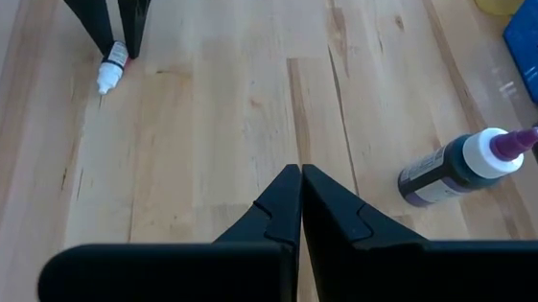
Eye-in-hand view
(1) Hooking the purple-capped bottle at pixel [467, 166] and towing it leftward across the picture would take it which way, away from the centre or toward the centre?
Solution: Toward the centre
(2) Would you be wrong to say the purple-capped bottle at pixel [467, 166] is in neither the centre nor the left of the picture?
Solution: No
